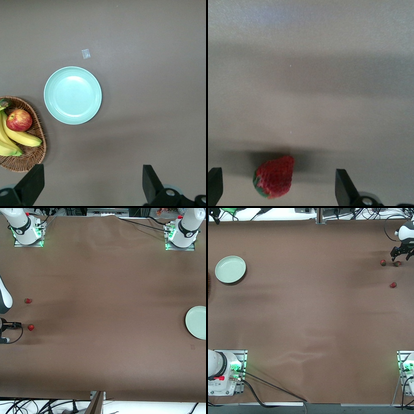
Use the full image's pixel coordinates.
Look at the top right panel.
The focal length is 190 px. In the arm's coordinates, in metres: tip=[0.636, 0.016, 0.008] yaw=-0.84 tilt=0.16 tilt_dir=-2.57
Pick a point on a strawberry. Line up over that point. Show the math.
Strawberry: pixel (275, 176)
Where the gripper would land: (280, 173)
Gap right in the picture: about -0.004 m
Gap up in the picture: about 0.004 m
Picture right, in the arm's axes = (cos(yaw), sin(yaw)) = (cos(-0.84), sin(-0.84)) = (0.667, -0.745)
Picture up, in the arm's axes = (-sin(yaw), cos(yaw)) = (0.745, 0.667)
Move = gap right * picture right + gap up * picture up = -0.004 * (0.667, -0.745) + 0.004 * (0.745, 0.667) = (0.000, 0.006) m
New position = tip + move = (0.636, 0.016) + (0.000, 0.006) = (0.636, 0.022) m
Distance to move = sqrt(0.000^2 + 0.006^2) = 0.006 m
Lined up before the move (within 0.02 m)? 0.006 < 0.02, so yes
